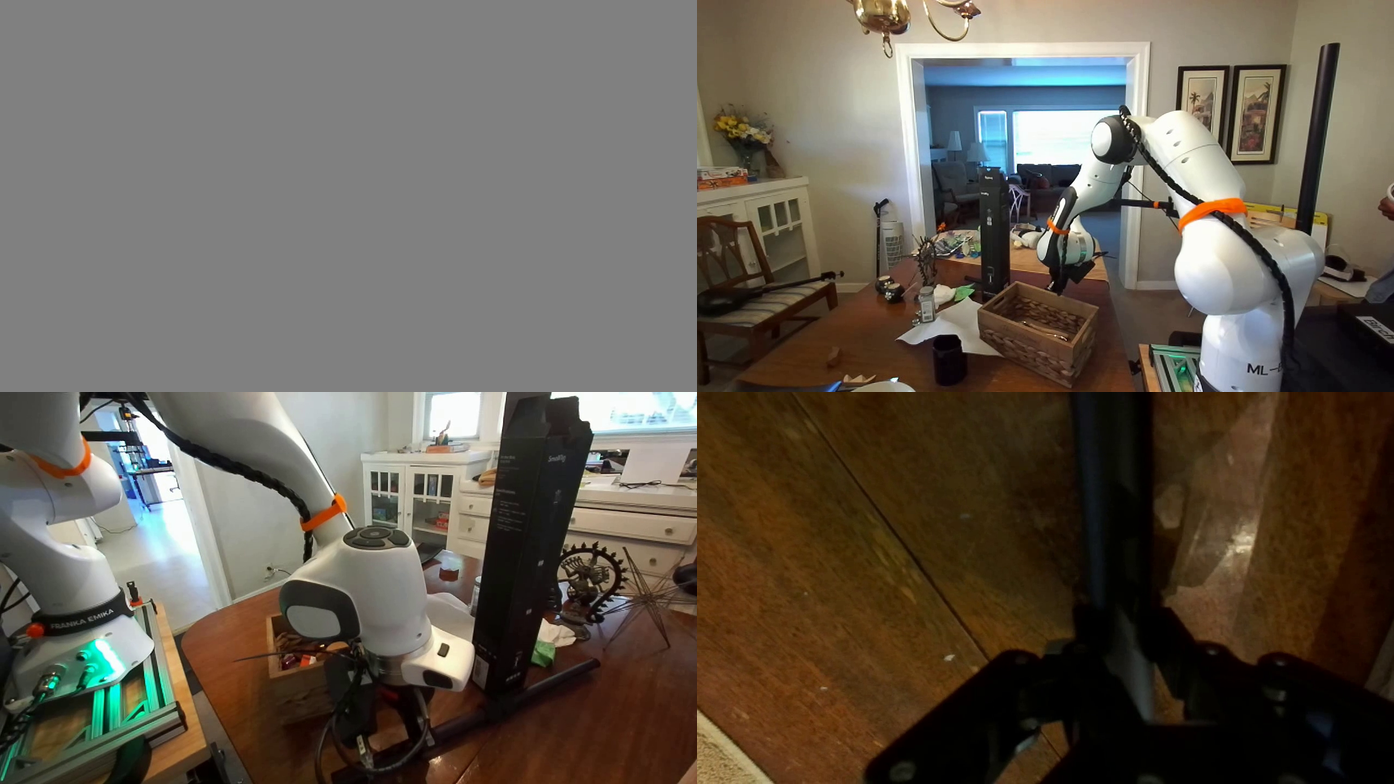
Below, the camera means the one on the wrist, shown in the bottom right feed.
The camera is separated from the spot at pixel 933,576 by 171 millimeters.
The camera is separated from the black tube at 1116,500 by 138 millimeters.
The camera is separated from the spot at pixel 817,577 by 174 millimeters.
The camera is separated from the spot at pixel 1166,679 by 148 millimeters.
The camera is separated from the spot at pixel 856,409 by 139 millimeters.
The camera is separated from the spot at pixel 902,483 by 151 millimeters.
